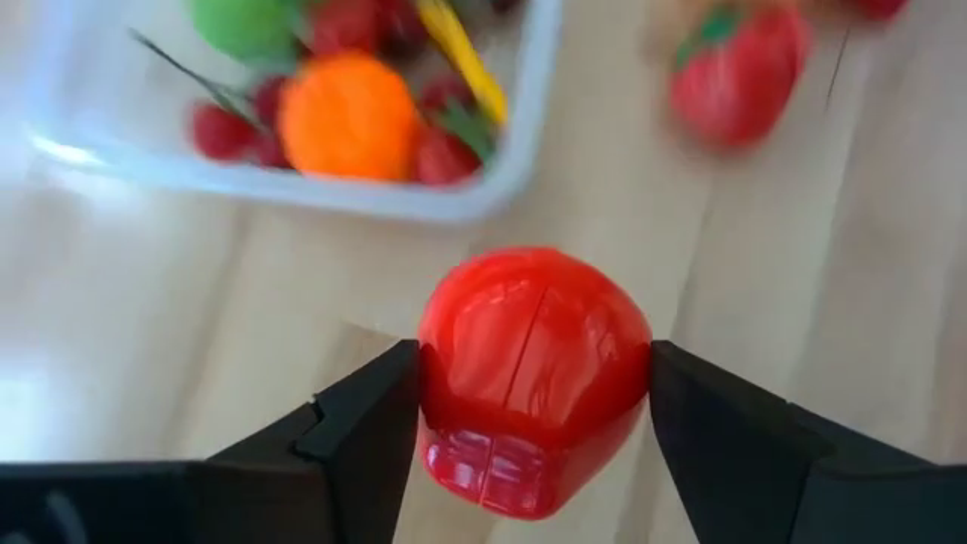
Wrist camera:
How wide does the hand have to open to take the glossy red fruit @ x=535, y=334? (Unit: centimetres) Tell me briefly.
Somewhere near 5.0 cm.
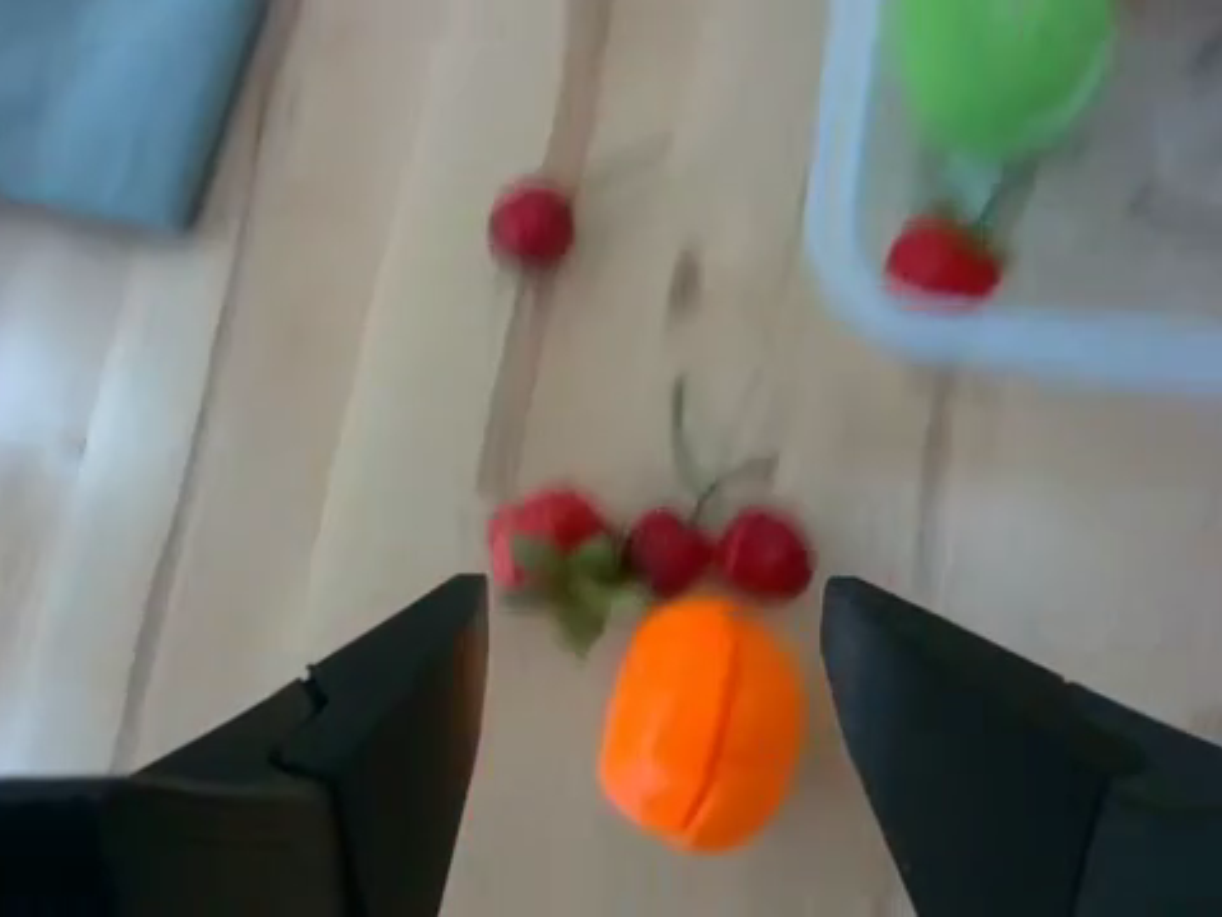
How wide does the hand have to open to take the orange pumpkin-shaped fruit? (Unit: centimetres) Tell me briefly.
Somewhere near 4.1 cm.
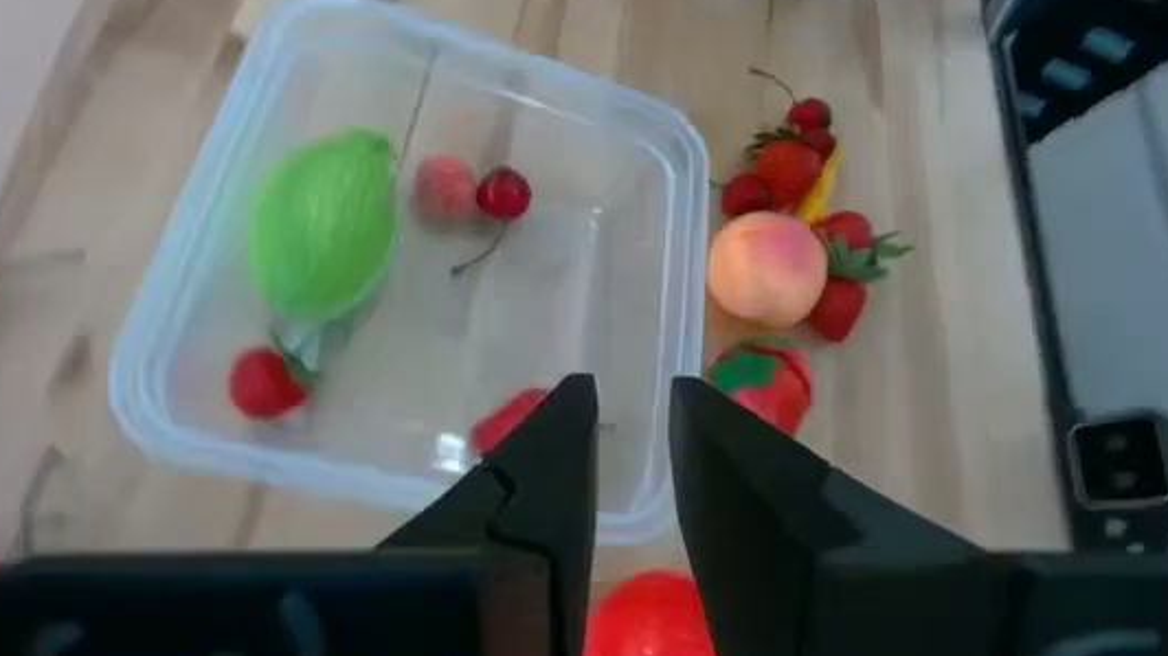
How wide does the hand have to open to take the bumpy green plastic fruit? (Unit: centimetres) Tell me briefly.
Somewhere near 4.7 cm.
